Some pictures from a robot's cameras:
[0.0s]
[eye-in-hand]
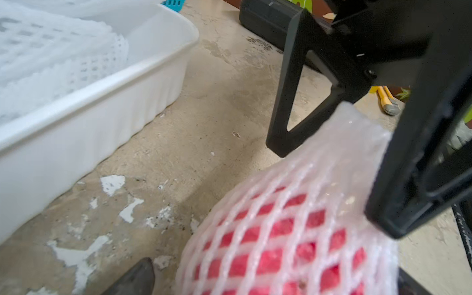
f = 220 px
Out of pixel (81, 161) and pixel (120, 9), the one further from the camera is pixel (120, 9).
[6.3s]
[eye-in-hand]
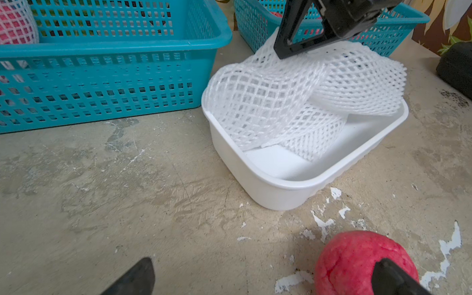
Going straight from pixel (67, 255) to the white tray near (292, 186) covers 0.19 m.
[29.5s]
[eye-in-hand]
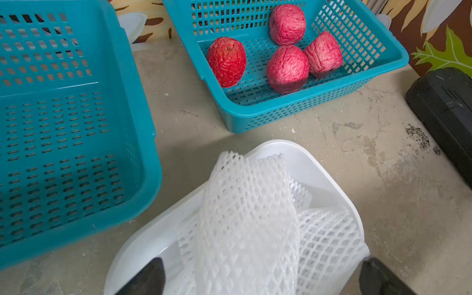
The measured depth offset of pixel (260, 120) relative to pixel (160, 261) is 0.22 m.
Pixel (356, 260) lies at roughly 0.22 m from the camera.
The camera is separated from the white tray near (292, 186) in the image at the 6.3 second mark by 0.18 m.
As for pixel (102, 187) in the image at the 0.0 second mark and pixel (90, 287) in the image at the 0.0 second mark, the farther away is pixel (102, 187) in the image at the 0.0 second mark.
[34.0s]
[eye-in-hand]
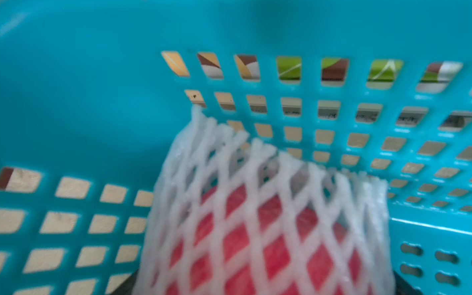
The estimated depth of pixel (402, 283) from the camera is 0.07 m.
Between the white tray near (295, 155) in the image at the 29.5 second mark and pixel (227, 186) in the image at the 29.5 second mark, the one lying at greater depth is the white tray near (295, 155) in the image at the 29.5 second mark.
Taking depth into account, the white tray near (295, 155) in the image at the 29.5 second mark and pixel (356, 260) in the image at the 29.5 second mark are 0.13 m apart.
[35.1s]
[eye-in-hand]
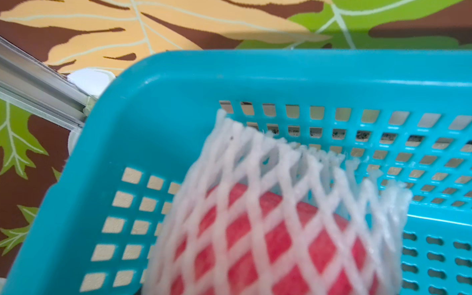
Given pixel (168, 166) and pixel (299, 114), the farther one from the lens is pixel (168, 166).
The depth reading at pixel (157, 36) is 0.18 m.
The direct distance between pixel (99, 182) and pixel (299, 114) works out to 0.09 m.
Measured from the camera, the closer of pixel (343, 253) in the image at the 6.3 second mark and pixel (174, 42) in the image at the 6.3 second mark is pixel (343, 253) in the image at the 6.3 second mark.
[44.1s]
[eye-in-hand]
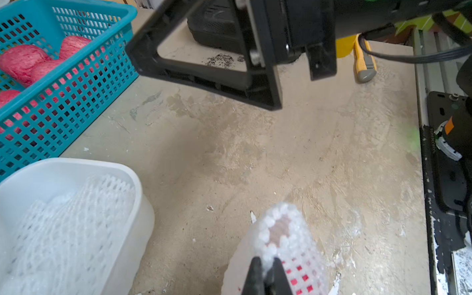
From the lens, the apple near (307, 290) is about 0.09 m away.
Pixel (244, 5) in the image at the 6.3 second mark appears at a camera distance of 0.40 m.
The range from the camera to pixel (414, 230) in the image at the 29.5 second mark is 0.32 m.
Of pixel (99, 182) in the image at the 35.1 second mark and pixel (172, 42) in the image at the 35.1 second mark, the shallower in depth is pixel (99, 182) in the image at the 35.1 second mark.
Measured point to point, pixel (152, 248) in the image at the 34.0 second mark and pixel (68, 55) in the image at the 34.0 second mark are 0.06 m apart.
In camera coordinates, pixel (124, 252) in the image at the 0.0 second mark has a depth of 0.13 m.
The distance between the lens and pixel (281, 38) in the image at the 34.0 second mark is 0.05 m.
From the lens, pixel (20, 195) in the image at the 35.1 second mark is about 0.27 m away.
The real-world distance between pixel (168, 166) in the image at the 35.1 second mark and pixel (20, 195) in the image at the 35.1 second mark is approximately 0.24 m.
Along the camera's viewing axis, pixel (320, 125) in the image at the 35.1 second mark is 0.10 m out.
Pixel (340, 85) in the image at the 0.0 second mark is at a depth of 0.14 m.
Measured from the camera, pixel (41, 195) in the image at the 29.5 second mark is 0.28 m away.
